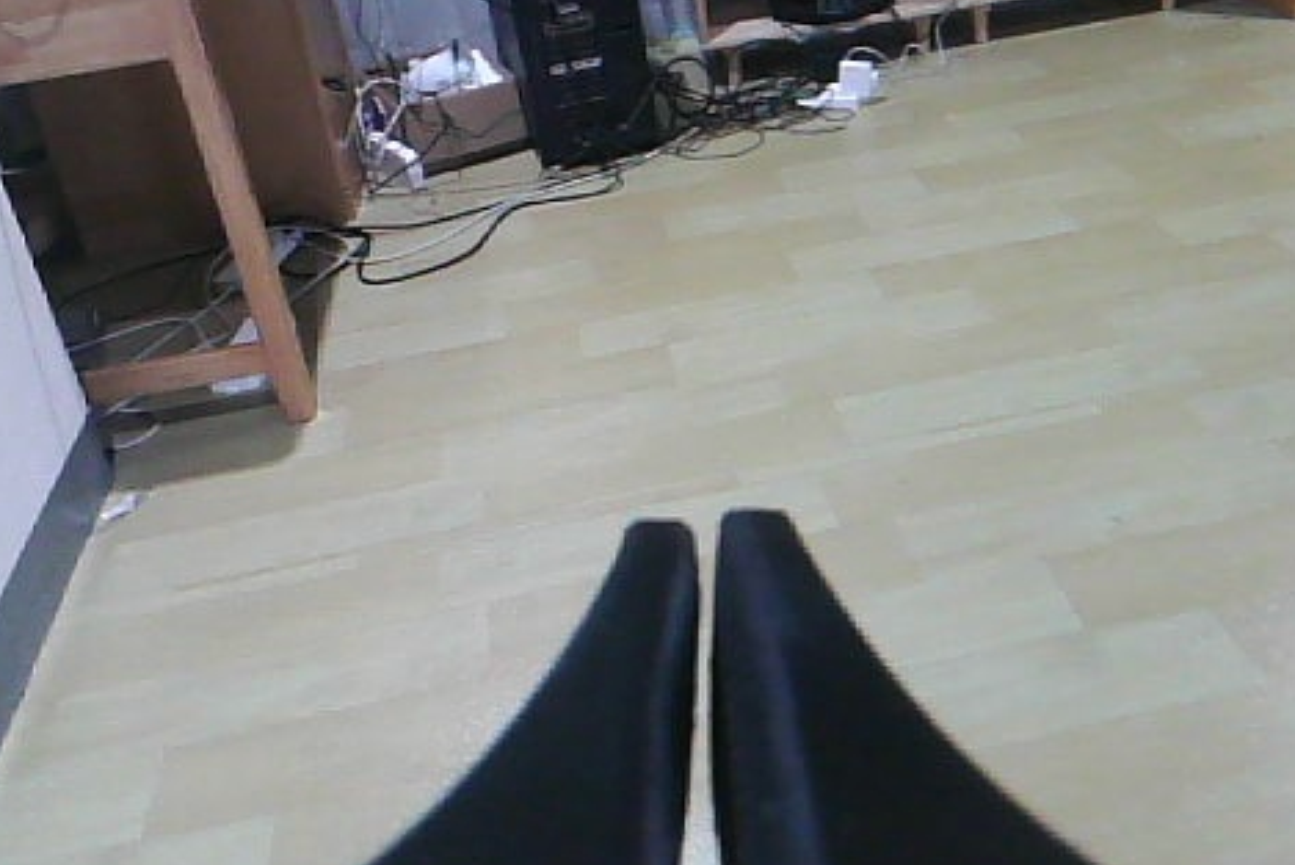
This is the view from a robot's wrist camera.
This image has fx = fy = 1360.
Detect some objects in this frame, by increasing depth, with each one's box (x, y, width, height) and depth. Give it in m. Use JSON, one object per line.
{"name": "white power adapter", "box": [364, 133, 61, 60], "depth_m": 2.835}
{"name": "white power adapter", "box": [837, 58, 44, 47], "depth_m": 2.943}

